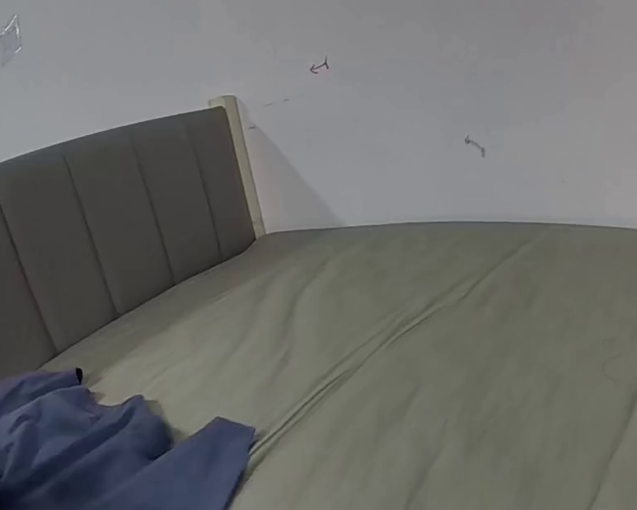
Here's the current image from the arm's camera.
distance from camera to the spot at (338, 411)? Looks like 40.8 centimeters.
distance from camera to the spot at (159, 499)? The spot at (159, 499) sits about 33.0 centimeters away.
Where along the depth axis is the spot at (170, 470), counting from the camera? Approximately 35.4 centimeters.
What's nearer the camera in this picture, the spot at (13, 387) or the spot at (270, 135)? The spot at (13, 387) is nearer.
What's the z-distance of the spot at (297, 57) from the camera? 108.3 centimeters or so.
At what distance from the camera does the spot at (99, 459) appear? Maybe 39.0 centimeters.
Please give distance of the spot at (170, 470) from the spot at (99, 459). My estimate is 9.4 centimeters.
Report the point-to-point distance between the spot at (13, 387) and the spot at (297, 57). Around 91.0 centimeters.
